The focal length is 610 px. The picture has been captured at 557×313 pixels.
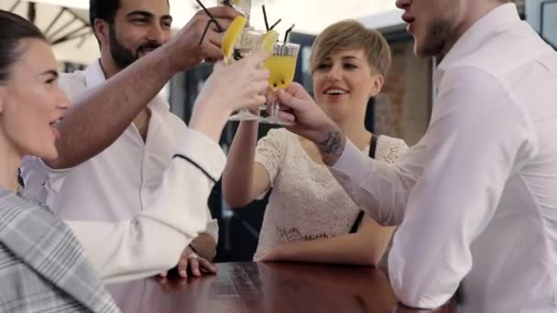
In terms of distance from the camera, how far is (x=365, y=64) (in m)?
2.13

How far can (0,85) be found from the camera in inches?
40.2

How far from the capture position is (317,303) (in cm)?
128

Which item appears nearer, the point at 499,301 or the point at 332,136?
the point at 499,301

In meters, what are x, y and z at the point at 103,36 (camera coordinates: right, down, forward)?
(-0.58, -0.40, 2.01)

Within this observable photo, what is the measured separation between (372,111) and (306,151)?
273 centimetres

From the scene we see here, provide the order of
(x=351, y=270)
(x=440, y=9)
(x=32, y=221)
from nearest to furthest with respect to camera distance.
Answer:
(x=32, y=221) → (x=440, y=9) → (x=351, y=270)

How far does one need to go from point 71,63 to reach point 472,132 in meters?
4.19

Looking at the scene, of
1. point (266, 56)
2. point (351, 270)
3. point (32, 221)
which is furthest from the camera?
point (351, 270)

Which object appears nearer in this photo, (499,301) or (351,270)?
(499,301)

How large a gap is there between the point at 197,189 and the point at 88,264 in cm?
20

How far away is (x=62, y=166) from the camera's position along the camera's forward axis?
5.16 feet

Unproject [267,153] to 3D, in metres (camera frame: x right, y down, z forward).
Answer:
(-0.04, -0.01, 2.04)

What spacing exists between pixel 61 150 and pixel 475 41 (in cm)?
101

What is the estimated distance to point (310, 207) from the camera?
194cm

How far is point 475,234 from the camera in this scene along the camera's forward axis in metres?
1.19

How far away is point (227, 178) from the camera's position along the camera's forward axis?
1.99 meters

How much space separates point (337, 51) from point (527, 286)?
1131mm

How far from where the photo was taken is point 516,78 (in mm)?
1188

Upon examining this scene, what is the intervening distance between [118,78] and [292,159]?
0.74 meters

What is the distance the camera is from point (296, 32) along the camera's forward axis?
15.8 feet

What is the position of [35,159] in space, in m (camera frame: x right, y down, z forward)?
(-0.67, 0.01, 1.67)

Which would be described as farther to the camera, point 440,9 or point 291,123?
point 291,123
